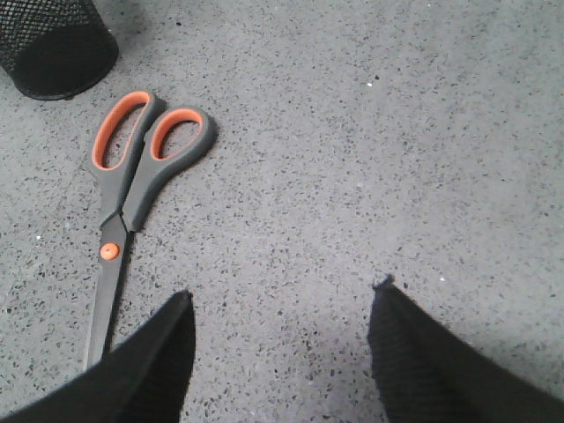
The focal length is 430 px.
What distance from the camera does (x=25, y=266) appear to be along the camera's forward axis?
255 millimetres

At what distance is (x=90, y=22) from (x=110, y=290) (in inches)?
7.69

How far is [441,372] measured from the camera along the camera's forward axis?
73mm

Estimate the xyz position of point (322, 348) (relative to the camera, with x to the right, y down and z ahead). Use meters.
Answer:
(0.018, 0.073, 0.216)

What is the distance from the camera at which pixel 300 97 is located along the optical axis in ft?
1.001

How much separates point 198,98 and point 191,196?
0.277 feet

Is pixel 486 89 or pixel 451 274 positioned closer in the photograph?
pixel 451 274

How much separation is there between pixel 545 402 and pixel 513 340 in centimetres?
16.7

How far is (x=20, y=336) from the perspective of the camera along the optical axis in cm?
23.4

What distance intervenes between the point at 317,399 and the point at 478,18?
0.295 m

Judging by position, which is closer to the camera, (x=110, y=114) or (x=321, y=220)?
(x=321, y=220)

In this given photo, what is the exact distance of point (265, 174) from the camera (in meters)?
0.273

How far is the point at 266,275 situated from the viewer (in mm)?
238

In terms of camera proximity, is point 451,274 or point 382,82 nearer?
point 451,274

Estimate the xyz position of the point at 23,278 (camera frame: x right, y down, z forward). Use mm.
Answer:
(-151, 44, 252)

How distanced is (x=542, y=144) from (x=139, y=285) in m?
0.253

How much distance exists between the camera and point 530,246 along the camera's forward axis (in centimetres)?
23.3

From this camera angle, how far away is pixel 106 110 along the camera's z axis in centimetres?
31.4

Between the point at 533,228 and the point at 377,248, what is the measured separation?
0.279 feet

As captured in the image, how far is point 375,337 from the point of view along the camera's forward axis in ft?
0.363

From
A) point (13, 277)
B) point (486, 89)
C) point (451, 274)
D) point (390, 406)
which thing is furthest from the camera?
point (486, 89)

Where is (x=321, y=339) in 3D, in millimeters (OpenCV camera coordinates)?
(18, 69, 218)

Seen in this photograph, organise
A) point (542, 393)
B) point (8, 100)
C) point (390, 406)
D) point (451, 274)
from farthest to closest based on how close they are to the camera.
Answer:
point (8, 100), point (451, 274), point (390, 406), point (542, 393)
